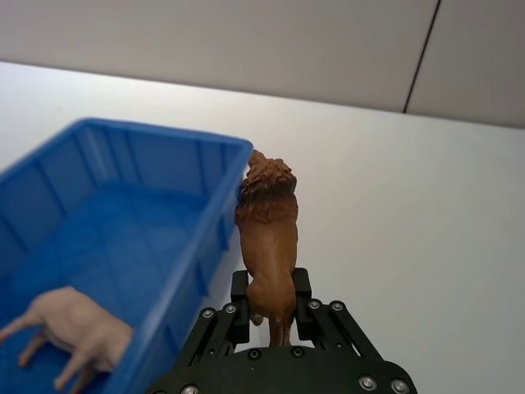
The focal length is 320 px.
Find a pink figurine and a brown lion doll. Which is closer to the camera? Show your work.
Pink figurine: at (70, 327), depth ≈ 19.0 cm
Brown lion doll: at (267, 222), depth ≈ 16.5 cm
Comparison: 16.5 < 19.0
Closer to the camera: brown lion doll
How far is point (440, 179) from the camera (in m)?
0.363
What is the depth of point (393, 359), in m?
0.217
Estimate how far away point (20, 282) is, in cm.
24.9
